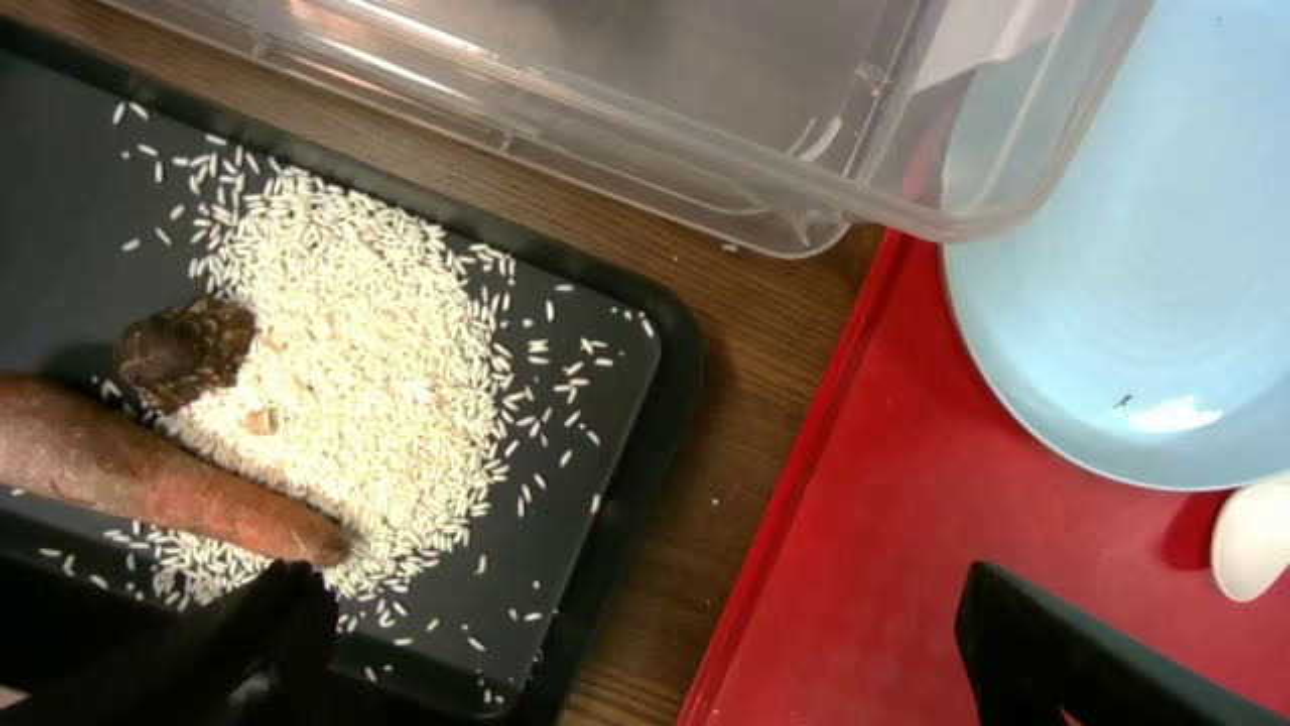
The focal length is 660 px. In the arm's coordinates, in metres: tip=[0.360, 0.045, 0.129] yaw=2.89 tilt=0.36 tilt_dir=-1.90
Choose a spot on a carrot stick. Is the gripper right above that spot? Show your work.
Carrot stick: at (162, 485)
Going straight down, the gripper lands at: (632, 424)
Offset right in the picture ≈ -0.150 m
Offset up in the picture ≈ -0.017 m
Picture right, in the arm's axes = (cos(yaw), sin(yaw)) = (cos(2.89), sin(2.89)) = (-0.969, 0.249)
Picture up, in the arm's axes = (-sin(yaw), cos(yaw)) = (-0.249, -0.969)
Move = offset right × picture right + offset up × picture up = -0.150 × (-0.969, 0.249) + (-0.017) × (-0.249, -0.969) = (0.150, -0.021) m
Target = tip + move = (0.360, 0.045) + (0.150, -0.021) = (0.510, 0.024) m
Length of the move = √(0.150² + (-0.021)²) = 0.151 m
Lined up (within 0.02 m)? 0.151 ≥ 0.02, so no
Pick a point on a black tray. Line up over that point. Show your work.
Black tray: at (585, 585)
Going straight down, the gripper lands at: (632, 424)
Offset right in the picture ≈ -0.017 m
Offset up in the picture ≈ -0.059 m
Picture right, in the arm's axes = (cos(yaw), sin(yaw)) = (cos(2.89), sin(2.89)) = (-0.969, 0.249)
Picture up, in the arm's axes = (-sin(yaw), cos(yaw)) = (-0.249, -0.969)
Move = offset right × picture right + offset up × picture up = -0.017 × (-0.969, 0.249) + (-0.059) × (-0.249, -0.969) = (0.031, 0.053) m
Target = tip + move = (0.360, 0.045) + (0.031, 0.053) = (0.391, 0.098) m
Length of the move = √(0.031² + 0.053²) = 0.061 m
Lined up to begin with (within 0.02 m)? 0.061 ≥ 0.02, so no
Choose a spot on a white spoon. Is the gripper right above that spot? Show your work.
White spoon: at (1254, 541)
Going straight down, the gripper lands at: (632, 424)
Offset right in the picture ≈ 0.222 m
Offset up in the picture ≈ -0.040 m
Picture right, in the arm's axes = (cos(yaw), sin(yaw)) = (cos(2.89), sin(2.89)) = (-0.969, 0.249)
Picture up, in the arm's axes = (-sin(yaw), cos(yaw)) = (-0.249, -0.969)
Move = offset right × picture right + offset up × picture up = 0.222 × (-0.969, 0.249) + (-0.040) × (-0.249, -0.969) = (-0.205, 0.094) m
Target = tip + move = (0.360, 0.045) + (-0.205, 0.094) = (0.155, 0.139) m
Length of the move = √((-0.205)² + 0.094²) = 0.226 m
Lined up (within 0.02 m)? 0.226 ≥ 0.02, so no
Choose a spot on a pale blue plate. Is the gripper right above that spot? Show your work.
Pale blue plate: at (1129, 283)
Going straight down, the gripper lands at: (632, 424)
Offset right in the picture ≈ 0.173 m
Offset up in the picture ≈ 0.051 m
Picture right, in the arm's axes = (cos(yaw), sin(yaw)) = (cos(2.89), sin(2.89)) = (-0.969, 0.249)
Picture up, in the arm's axes = (-sin(yaw), cos(yaw)) = (-0.249, -0.969)
Move = offset right × picture right + offset up × picture up = 0.173 × (-0.969, 0.249) + 0.051 × (-0.249, -0.969) = (-0.180, -0.006) m
Target = tip + move = (0.360, 0.045) + (-0.180, -0.006) = (0.180, 0.039) m
Length of the move = √((-0.180)² + (-0.006)²) = 0.180 m
Lined up (within 0.02 m)? 0.180 ≥ 0.02, so no
